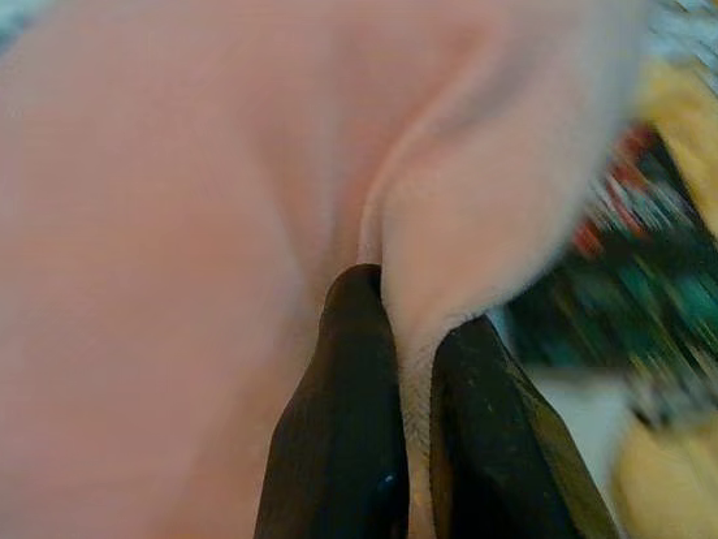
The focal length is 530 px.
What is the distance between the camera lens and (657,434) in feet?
0.862

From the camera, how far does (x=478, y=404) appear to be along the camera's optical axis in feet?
0.200

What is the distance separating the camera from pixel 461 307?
72mm

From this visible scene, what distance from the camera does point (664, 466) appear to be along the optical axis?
256mm

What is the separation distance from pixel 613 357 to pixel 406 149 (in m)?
0.233

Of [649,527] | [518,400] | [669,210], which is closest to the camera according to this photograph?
[518,400]

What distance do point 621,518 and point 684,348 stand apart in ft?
0.314

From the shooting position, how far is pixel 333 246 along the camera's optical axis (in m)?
0.105

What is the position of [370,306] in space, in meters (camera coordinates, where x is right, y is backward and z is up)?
(0.002, -0.075, -0.005)

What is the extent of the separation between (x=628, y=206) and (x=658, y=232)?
0.98 inches

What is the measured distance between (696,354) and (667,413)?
39 mm

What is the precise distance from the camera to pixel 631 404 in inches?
10.59

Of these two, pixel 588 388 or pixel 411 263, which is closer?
pixel 411 263

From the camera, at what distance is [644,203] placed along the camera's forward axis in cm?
34.3

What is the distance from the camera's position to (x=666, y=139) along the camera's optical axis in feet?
1.230

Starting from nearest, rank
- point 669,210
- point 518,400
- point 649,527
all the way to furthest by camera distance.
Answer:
1. point 518,400
2. point 649,527
3. point 669,210

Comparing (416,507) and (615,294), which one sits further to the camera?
(615,294)

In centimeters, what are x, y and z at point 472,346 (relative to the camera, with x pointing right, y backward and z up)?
(1.5, -6.8, -1.0)

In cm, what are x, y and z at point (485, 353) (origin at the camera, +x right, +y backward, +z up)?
(1.6, -6.8, -1.1)

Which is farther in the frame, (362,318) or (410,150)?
(410,150)

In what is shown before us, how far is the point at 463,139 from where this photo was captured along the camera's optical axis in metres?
0.092

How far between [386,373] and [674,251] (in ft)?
1.044
